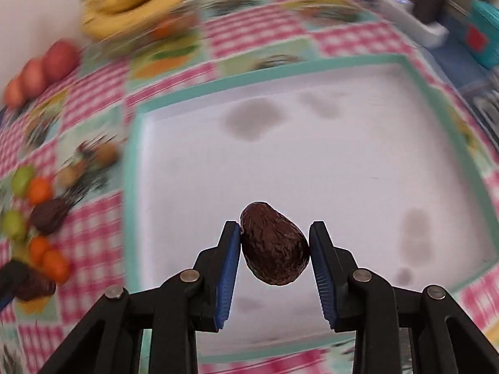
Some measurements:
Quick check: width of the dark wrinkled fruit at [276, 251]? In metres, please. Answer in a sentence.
I'd say 0.036 metres.
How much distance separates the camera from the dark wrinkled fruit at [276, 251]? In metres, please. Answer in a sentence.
Its depth is about 0.105 metres.
